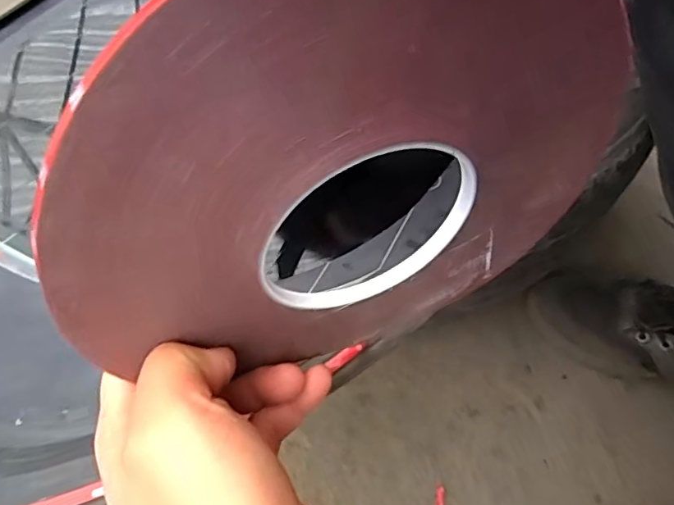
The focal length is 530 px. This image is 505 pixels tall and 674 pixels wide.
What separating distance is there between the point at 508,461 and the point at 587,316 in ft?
0.508

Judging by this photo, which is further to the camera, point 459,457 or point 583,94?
point 459,457

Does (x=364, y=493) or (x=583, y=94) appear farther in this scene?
(x=364, y=493)

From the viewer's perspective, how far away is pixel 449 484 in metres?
0.485

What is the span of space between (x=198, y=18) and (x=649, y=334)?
50.6 cm

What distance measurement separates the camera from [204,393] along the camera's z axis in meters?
0.164

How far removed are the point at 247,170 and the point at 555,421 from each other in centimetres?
47.1

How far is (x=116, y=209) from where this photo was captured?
133mm

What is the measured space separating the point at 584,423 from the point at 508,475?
0.091 metres

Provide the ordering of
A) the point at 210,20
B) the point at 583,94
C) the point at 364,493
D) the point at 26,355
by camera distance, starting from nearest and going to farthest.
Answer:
the point at 210,20 < the point at 583,94 < the point at 26,355 < the point at 364,493

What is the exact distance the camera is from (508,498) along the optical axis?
1.570 ft

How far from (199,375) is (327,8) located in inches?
4.53

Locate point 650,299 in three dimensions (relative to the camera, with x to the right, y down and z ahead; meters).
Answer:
(0.289, 0.042, 0.506)

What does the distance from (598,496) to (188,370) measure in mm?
450

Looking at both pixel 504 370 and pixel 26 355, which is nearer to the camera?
pixel 26 355

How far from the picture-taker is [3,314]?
272 millimetres

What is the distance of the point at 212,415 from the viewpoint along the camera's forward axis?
159 millimetres

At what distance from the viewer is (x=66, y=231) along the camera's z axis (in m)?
0.130

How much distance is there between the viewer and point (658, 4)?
0.908 feet

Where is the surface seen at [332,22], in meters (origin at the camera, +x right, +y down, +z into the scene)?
(-0.001, -0.053, 0.119)

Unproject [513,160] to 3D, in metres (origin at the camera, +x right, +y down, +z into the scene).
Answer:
(0.061, -0.033, 0.186)

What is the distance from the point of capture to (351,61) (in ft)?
0.415

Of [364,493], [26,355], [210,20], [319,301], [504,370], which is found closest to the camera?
[210,20]
